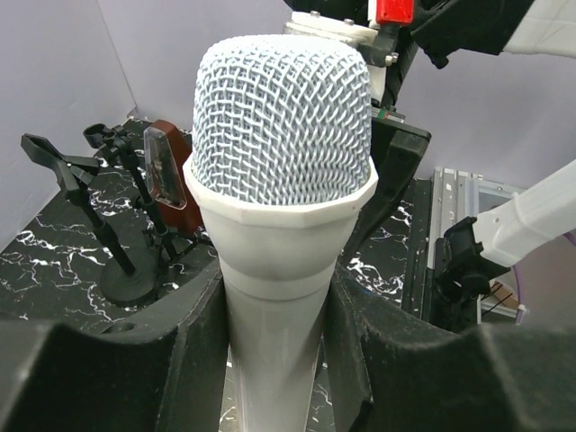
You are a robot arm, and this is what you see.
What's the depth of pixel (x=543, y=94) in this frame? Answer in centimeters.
58.3
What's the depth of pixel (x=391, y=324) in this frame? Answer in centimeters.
7.6
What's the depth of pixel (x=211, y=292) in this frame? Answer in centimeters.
10.1
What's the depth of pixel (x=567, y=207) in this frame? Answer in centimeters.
37.2
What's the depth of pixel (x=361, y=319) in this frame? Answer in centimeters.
8.8
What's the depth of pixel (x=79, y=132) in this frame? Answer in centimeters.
75.3
